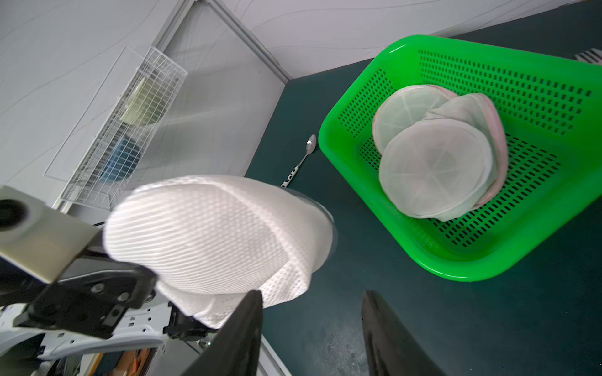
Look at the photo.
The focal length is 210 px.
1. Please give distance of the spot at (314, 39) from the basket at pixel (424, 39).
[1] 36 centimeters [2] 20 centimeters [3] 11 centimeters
1
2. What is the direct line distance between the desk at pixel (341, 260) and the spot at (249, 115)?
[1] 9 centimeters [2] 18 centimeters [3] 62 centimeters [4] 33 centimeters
3
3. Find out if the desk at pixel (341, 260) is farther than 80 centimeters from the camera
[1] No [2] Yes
1
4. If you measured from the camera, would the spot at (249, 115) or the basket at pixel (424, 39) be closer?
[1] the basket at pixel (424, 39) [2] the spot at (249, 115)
1
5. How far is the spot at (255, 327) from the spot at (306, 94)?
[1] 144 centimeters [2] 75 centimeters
2
